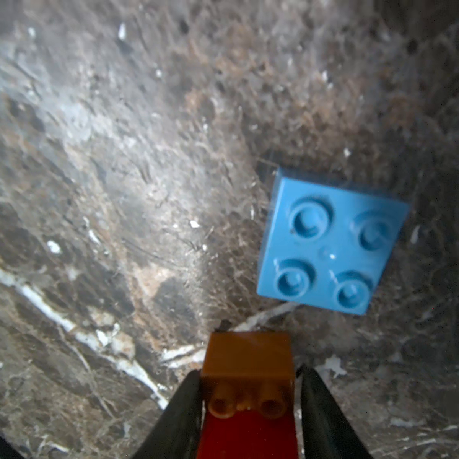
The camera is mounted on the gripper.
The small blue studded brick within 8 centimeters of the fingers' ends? yes
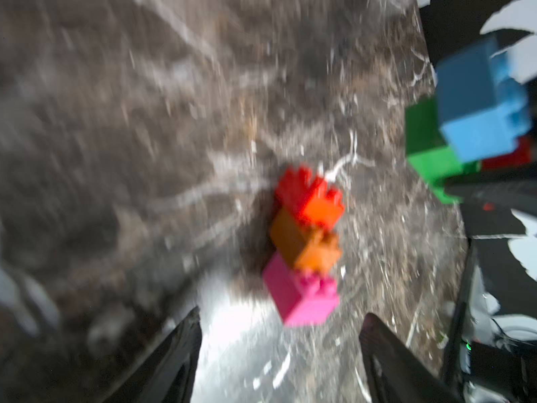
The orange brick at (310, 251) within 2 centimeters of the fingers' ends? no
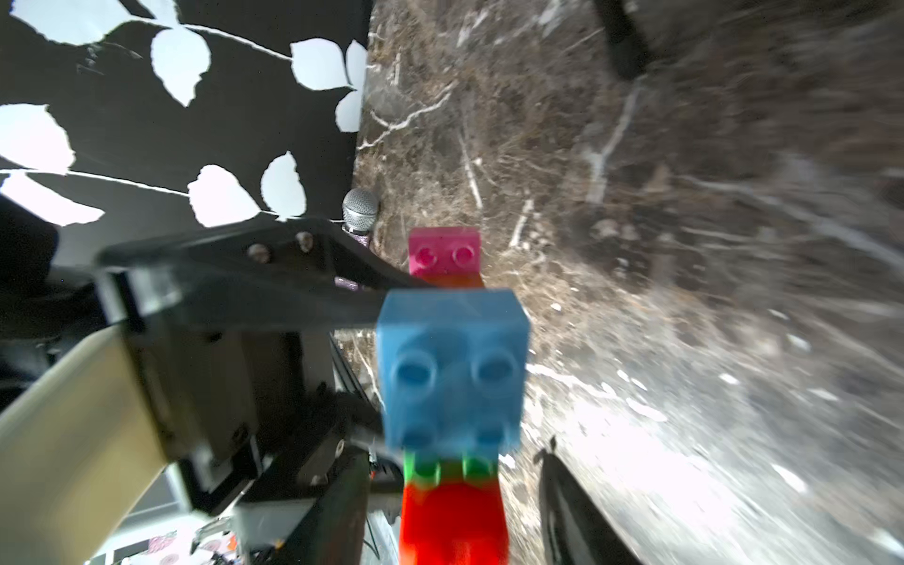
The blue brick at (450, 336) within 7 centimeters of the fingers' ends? yes
